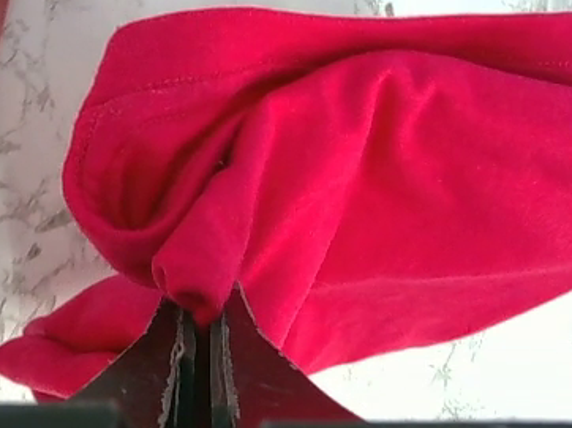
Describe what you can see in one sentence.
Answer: My gripper's fingers are at a bunched-up piece of bright red fabric lying on a white, marble-patterned surface.
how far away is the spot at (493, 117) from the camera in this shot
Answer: 181 mm.
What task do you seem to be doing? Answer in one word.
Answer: Folding
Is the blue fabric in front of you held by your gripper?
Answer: The fabric at my gripper is red, not blue.
